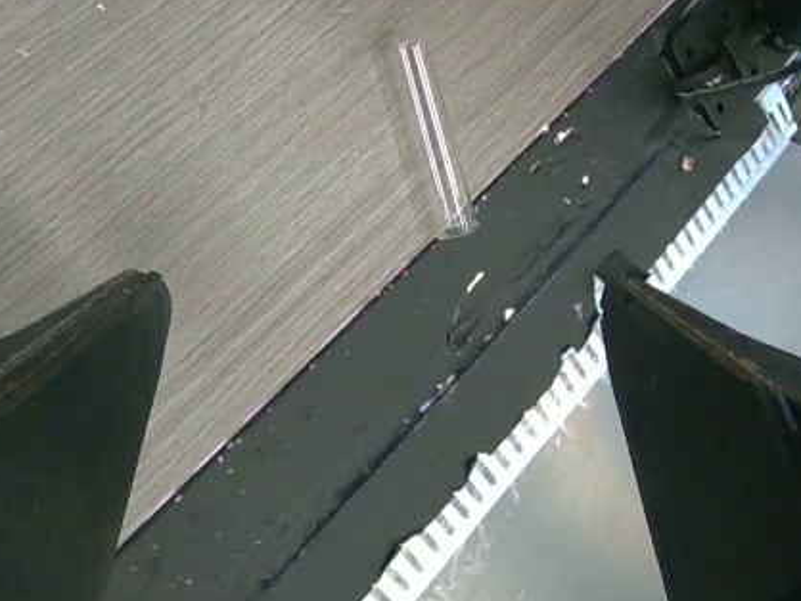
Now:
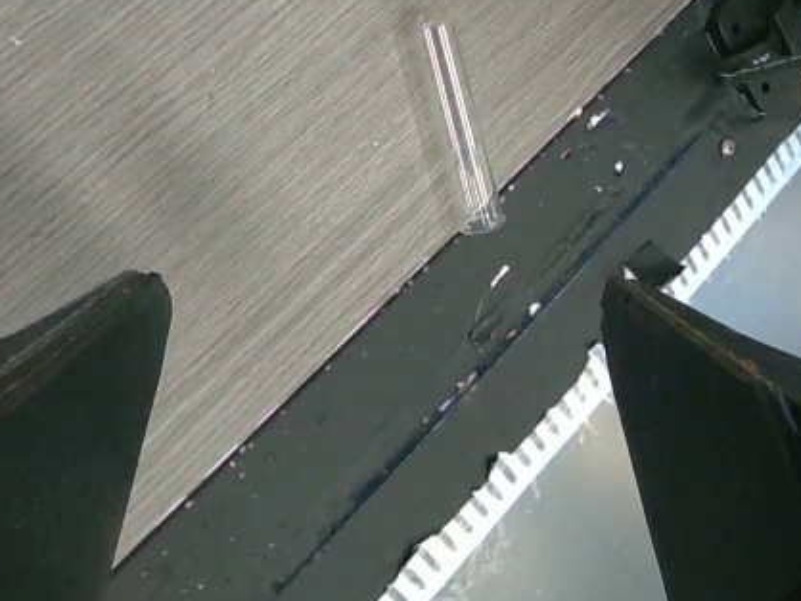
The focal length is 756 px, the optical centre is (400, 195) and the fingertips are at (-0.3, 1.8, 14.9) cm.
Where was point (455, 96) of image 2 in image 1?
[430, 110]
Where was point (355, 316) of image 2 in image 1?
[338, 317]
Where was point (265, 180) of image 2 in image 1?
[252, 186]
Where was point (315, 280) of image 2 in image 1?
[300, 281]
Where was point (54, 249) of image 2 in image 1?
[53, 247]
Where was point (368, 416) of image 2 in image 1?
[352, 415]
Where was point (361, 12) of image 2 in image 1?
[341, 32]
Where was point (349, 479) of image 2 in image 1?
[334, 477]
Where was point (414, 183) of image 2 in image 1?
[393, 191]
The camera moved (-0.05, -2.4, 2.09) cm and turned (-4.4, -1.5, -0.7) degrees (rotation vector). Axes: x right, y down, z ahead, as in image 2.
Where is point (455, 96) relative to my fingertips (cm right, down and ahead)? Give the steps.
Same point in image 1: (430, 110)
Lens distortion: small
Corrected for the turn = (430, 110) rotated by (4.4, 1.5, 0.7) degrees = (452, 51)
Shift in y = 51 - 96 = -45 px
Pixels from centre = 51 - 195 = -144 px
Depth = (focal length * move down - pixels from centre * move ahead) / shift = (756 * (-2.4) - (-144) * 2.09) / (-45) = (-1814.4 - (-300.96)) / (-45) = -1513.44 / (-45) = 33.6 cm
Right of the camera = (x - centre x) * depth / focal length = (455 - 400) * 33.6 / 756 = 2.4 cm
Down from the camera = (y - centre y) * depth / focal length = (96 - 195) * 33.6 / 756 = -4.4 cm
From the fingertips = (right, down, depth) - fingertips = (2.4, -4.4, 33.6) - (-0.3, 1.8, 14.9) = (2.7, -6.2, 18.7) cm
If I closed now, would that point be between the fingertips? no
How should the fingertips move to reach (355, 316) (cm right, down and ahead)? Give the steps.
Same point in image 1: (338, 317)
Lens distortion: small
Corrected for the turn = (338, 317) rotated by (4.4, 1.5, 0.7) degrees = (357, 257)
Shift in y = 257 - 316 = -59 px
Pixels from centre = 257 - 195 = 62 px
Depth = (focal length * move down - pixels from centre * move ahead) / shift = (756 * (-2.4) - 62 * 2.09) / (-59) = (-1814.4 - 129.58) / (-59) = -1943.98 / (-59) = 32.9 cm
Right of the camera = (x - centre x) * depth / focal length = (355 - 400) * 32.9 / 756 = -2.0 cm
Down from the camera = (y - centre y) * depth / focal length = (316 - 195) * 32.9 / 756 = 5.3 cm
From the fingertips = (right, down, depth) - fingertips = (-2.0, 5.3, 32.9) - (-0.3, 1.8, 14.9) = (-1.7, 3.5, 18.0) cm
If I closed now, would that point be between the fingertips? no
